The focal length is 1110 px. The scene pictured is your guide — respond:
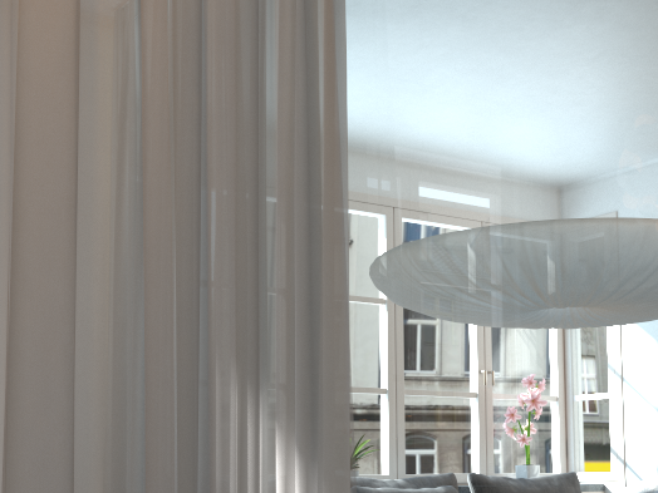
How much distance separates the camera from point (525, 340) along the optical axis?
2575mm

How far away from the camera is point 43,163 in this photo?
1497 millimetres

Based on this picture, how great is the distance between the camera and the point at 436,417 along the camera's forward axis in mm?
2822

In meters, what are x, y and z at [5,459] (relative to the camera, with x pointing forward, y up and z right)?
(1.43, -0.28, -0.42)

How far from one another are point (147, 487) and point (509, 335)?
4.31ft

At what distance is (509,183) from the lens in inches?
106

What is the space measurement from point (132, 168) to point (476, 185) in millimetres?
1346

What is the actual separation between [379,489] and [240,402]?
58.9 inches

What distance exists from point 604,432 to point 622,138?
2.07 feet

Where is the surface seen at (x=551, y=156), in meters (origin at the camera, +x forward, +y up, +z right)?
(2.58, 0.21, 0.51)

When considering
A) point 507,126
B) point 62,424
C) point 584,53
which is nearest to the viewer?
point 62,424

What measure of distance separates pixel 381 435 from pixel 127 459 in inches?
61.3

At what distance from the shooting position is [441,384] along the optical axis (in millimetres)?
2820

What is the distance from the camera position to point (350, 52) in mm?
3362

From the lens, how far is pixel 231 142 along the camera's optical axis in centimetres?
167

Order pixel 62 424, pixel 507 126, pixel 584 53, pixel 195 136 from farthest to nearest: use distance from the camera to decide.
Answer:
pixel 507 126 → pixel 584 53 → pixel 195 136 → pixel 62 424

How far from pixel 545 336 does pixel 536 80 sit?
61 centimetres

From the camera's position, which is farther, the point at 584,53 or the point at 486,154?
the point at 486,154

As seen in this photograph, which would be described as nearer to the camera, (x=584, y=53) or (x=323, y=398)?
(x=323, y=398)

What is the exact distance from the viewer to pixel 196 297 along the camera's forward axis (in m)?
1.58

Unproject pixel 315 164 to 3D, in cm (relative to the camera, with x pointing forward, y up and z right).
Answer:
(181, 13, -2)

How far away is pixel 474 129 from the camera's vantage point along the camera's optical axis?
283 centimetres
